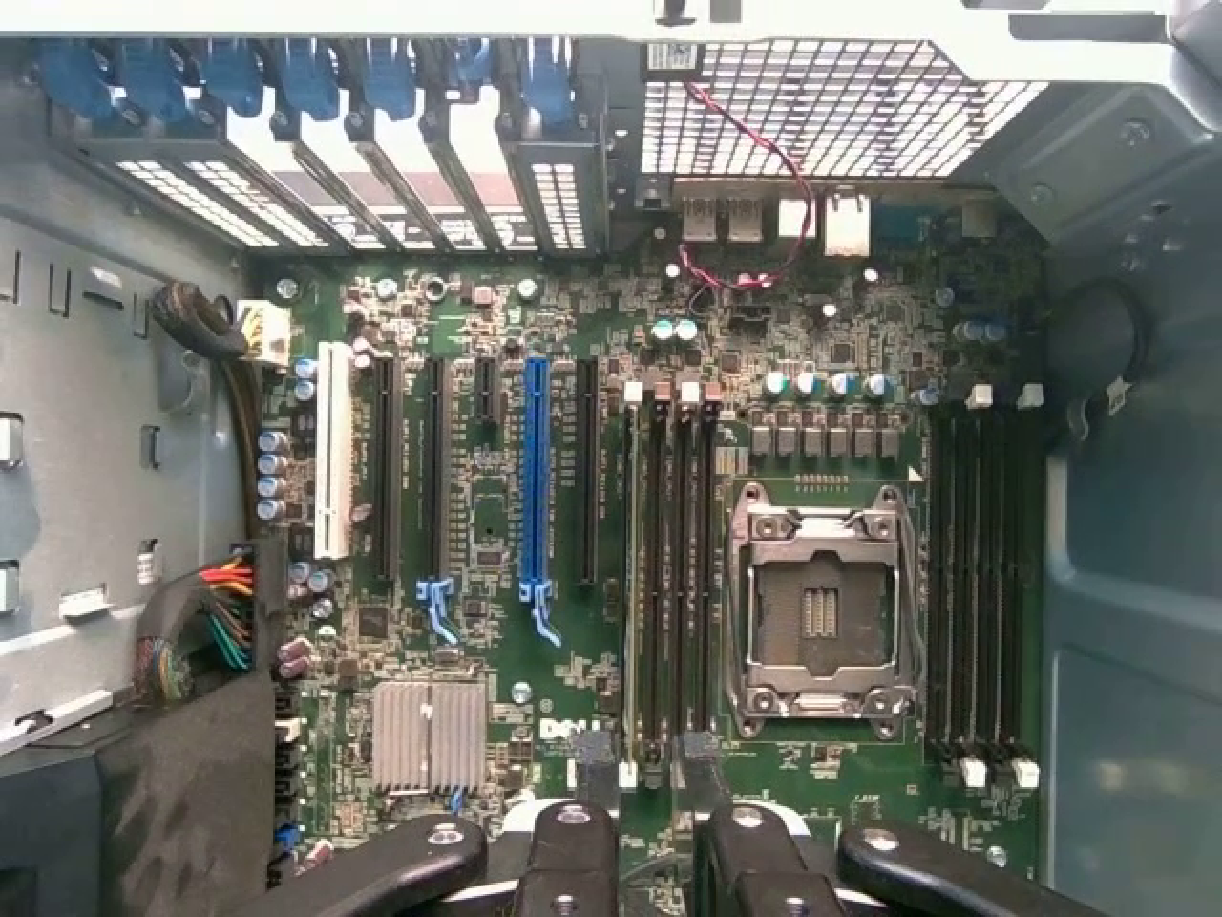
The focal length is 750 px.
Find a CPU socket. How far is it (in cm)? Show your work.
Pixel: (821, 595)
Endpoints: (820, 716), (823, 508)
Apparent span = √((823 - 820)² + (716 - 508)²) = 208 px
Physical span ≈ 8.4 cm
Distance = focal length · physical span / apparent span = 750 · 8.4 / 208 = 30.3 cm
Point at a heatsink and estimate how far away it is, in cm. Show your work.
Pixel: (430, 734)
Endpoints: (373, 734), (485, 734)
Apparent span = 485 - 373 = 112 px
Physical span ≈ 4.5 cm
Distance = focal length · physical span / apparent span = 750 · 4.5 / 112 = 30.1 cm
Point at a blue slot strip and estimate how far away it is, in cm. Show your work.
Pixel: (537, 480)
Endpoints: (528, 358), (540, 636)
Apparent span = √((540 - 528)² + (636 - 358)²) = 278 px
Physical span ≈ 11.0 cm
Distance = focal length · physical span / apparent span = 750 · 11.0 / 278 = 29.7 cm
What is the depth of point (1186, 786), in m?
0.23
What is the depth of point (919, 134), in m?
0.24
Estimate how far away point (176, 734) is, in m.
0.23
